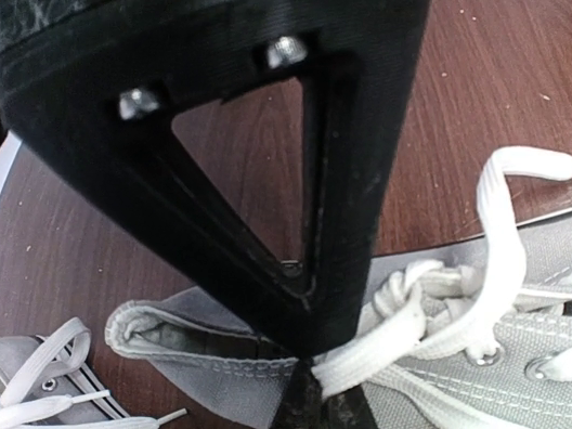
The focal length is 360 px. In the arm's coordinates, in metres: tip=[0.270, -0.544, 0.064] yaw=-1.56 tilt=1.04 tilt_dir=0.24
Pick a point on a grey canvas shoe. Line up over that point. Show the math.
Grey canvas shoe: pixel (519, 329)
Spot straight below the gripper: (367, 378)
Error right in the picture ~ 0.053 m
Error up in the picture ~ 0.004 m
Picture right, in the arm's axes = (cos(yaw), sin(yaw)) = (cos(-1.56), sin(-1.56)) = (0.011, -1.000)
Picture up, in the arm's axes = (-sin(yaw), cos(yaw)) = (1.000, 0.011)
Move = error right * picture right + error up * picture up = 0.053 * (0.011, -1.000) + 0.004 * (1.000, 0.011) = (0.005, -0.053) m
Target = tip + move = (0.270, -0.544) + (0.005, -0.053) = (0.275, -0.597) m
Length of the move = sqrt(0.005**2 + (-0.053)**2) = 0.053 m
Lined up to begin with (within 0.02 m)? 0.053 >= 0.02, so no
